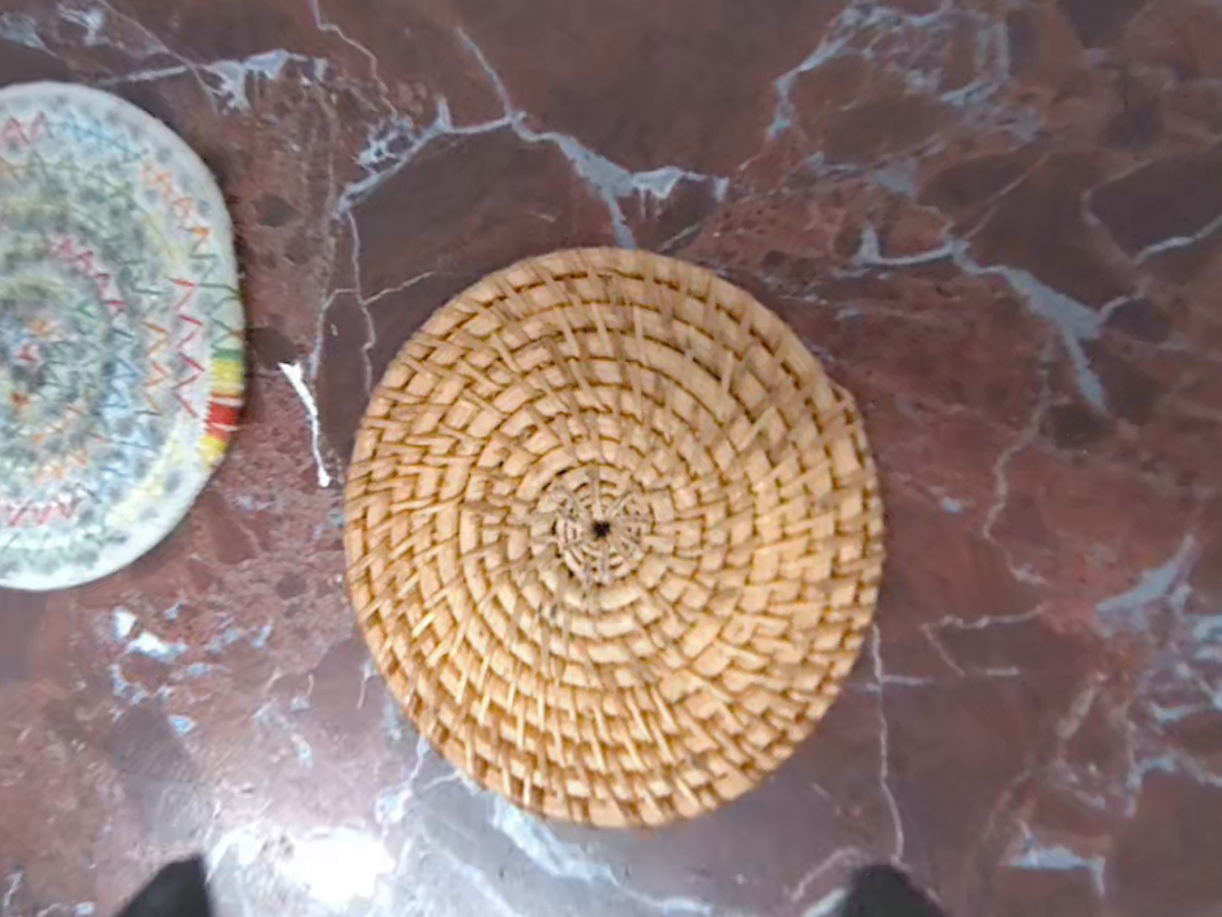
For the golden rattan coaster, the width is 10.5 cm.
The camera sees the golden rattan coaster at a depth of 17.5 cm.
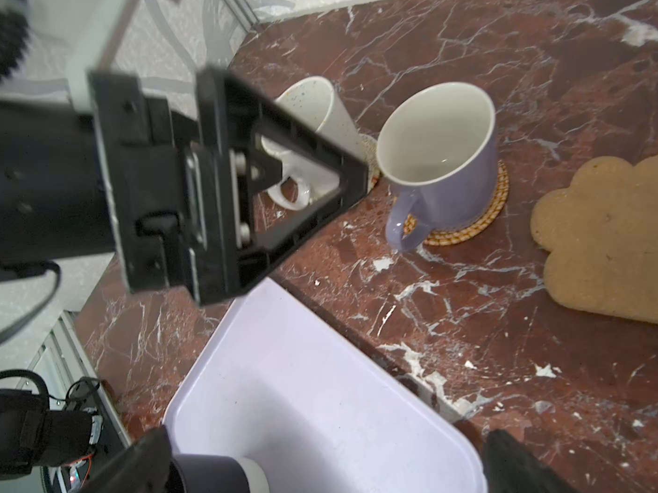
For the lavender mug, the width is 8.4 cm.
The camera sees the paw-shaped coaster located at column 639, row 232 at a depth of 22.5 cm.
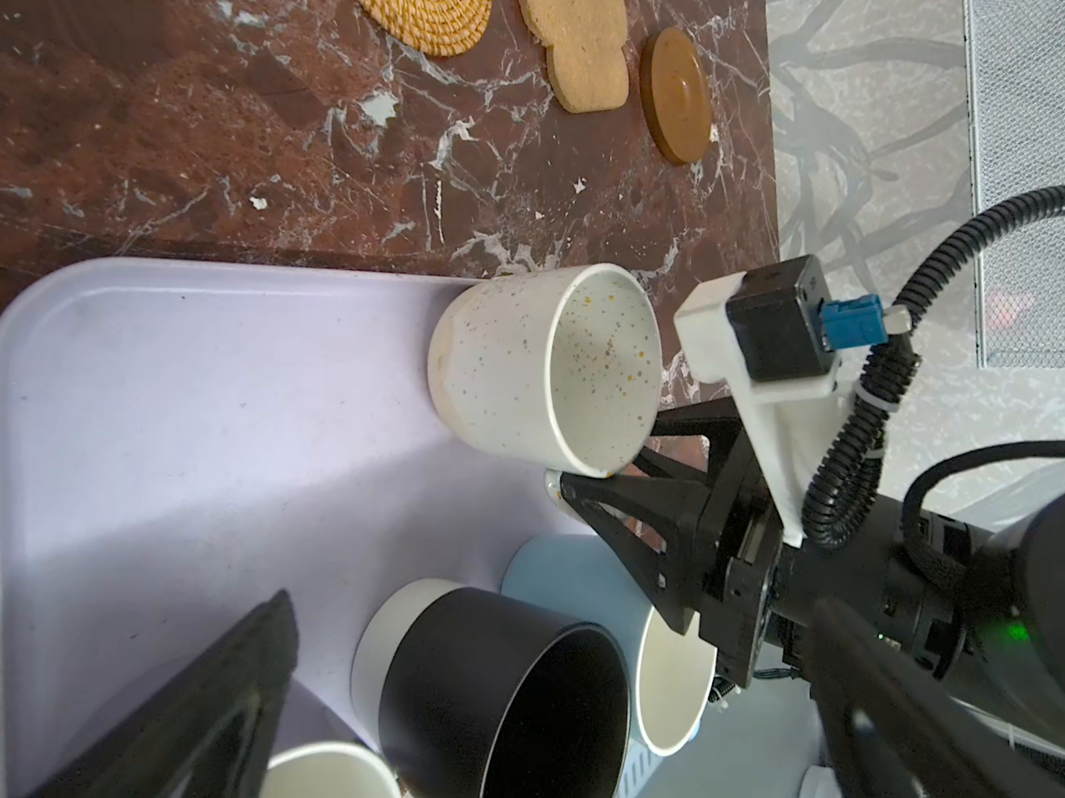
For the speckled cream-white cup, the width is 11.4 cm.
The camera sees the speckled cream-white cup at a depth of 21.3 cm.
